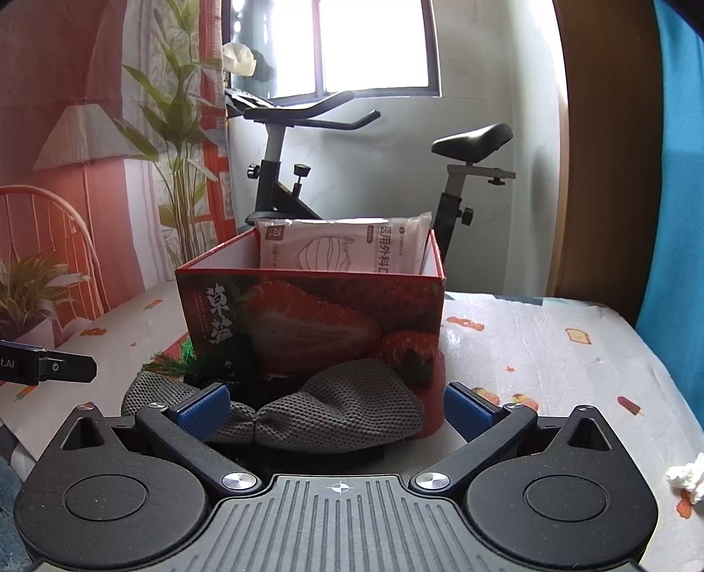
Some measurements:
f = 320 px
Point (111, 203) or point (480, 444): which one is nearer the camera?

point (480, 444)

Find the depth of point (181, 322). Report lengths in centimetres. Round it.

52

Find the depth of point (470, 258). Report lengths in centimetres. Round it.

121

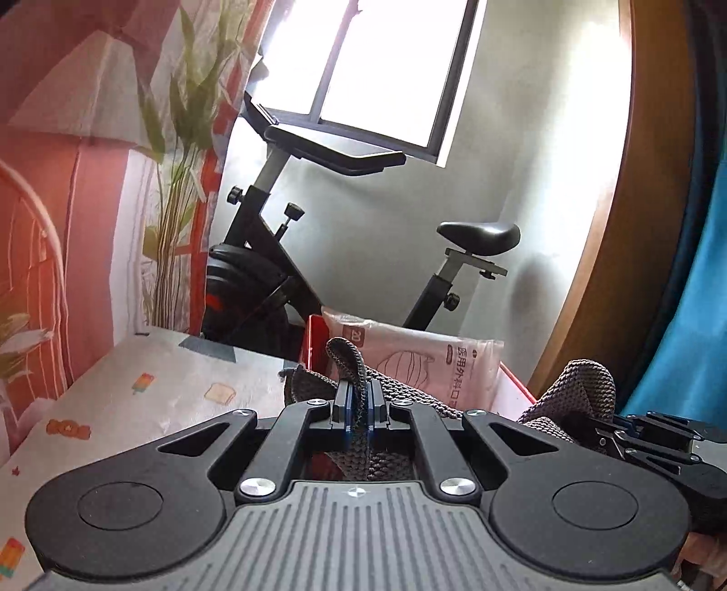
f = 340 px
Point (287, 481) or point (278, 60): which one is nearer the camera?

point (287, 481)

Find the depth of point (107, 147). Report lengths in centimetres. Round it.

30

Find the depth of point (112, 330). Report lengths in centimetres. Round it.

44

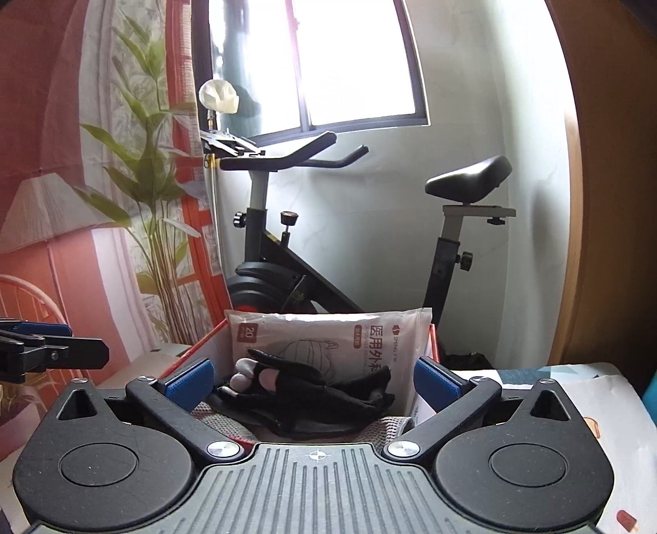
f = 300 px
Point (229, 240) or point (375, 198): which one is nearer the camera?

point (375, 198)

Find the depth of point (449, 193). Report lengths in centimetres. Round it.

70

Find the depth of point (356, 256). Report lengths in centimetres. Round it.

117

